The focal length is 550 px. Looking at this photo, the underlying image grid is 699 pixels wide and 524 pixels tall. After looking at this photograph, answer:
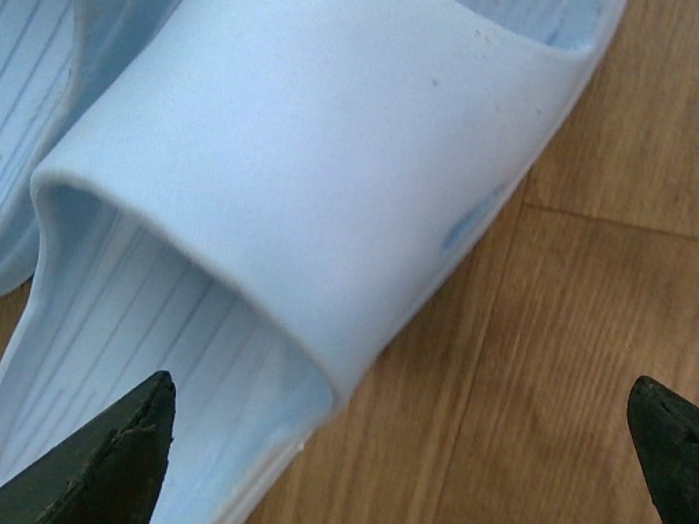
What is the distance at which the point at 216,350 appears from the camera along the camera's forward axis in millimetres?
153

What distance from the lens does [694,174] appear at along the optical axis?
0.139 meters

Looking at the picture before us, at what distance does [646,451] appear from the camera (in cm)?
9.2

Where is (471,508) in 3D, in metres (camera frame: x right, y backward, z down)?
(0.035, -0.154, 0.070)

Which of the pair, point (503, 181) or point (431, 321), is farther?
point (431, 321)

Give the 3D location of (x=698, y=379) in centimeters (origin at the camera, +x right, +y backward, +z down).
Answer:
(9.2, -14.2, 3.1)

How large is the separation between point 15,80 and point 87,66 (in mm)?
37

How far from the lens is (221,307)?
153 millimetres

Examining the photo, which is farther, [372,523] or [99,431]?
[372,523]

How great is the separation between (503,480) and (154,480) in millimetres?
102

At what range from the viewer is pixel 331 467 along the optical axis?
6.31 inches

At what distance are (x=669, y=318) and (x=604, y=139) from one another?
0.050 metres

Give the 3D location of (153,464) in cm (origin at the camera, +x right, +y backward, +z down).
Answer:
(-3.1, -8.7, 3.2)

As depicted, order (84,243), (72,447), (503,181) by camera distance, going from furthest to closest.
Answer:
(84,243), (503,181), (72,447)

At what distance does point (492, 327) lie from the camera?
0.493 feet

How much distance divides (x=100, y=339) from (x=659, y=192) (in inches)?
6.22

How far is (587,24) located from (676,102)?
0.037 meters

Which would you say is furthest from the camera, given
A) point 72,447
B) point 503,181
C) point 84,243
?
point 84,243

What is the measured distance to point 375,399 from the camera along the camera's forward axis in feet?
0.515

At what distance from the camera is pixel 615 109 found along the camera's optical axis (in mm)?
141

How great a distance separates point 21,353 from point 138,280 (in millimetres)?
38

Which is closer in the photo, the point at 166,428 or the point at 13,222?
the point at 166,428

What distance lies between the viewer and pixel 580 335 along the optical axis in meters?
0.146
